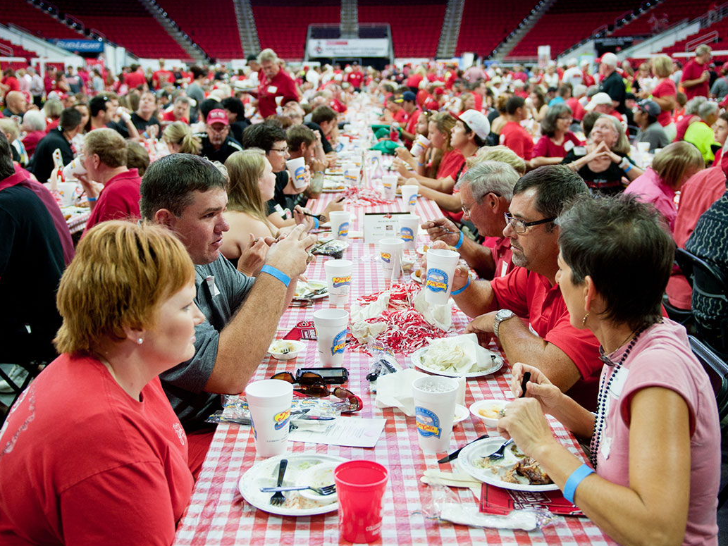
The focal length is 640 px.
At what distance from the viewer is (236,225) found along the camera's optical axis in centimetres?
348

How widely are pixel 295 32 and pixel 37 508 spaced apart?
35.8 metres

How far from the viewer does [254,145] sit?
4.93 metres

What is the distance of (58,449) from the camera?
1160 mm

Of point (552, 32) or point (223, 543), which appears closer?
point (223, 543)

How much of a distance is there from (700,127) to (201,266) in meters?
7.06

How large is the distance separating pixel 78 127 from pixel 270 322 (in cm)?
657

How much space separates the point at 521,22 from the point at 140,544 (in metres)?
36.7

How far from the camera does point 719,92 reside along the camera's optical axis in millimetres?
11583

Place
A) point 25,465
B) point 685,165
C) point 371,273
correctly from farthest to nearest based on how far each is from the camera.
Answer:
point 685,165, point 371,273, point 25,465

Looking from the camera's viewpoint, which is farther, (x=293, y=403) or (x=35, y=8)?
(x=35, y=8)

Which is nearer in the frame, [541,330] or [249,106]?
[541,330]

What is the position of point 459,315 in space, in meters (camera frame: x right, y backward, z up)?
(0.42, -2.85, -0.19)

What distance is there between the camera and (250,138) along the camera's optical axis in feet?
16.2

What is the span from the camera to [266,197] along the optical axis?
12.7 feet

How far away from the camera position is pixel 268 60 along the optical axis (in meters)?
8.46

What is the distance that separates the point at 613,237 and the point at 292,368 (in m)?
1.18

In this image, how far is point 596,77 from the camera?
17.8 metres

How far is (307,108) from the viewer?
402 inches

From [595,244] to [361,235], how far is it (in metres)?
2.89

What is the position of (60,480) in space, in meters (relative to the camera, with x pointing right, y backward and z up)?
(-0.56, -1.15, -0.38)

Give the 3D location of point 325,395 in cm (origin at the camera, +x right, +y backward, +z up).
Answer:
(-12, -199, -38)

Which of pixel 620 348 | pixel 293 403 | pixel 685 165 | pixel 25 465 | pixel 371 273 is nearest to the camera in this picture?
pixel 25 465
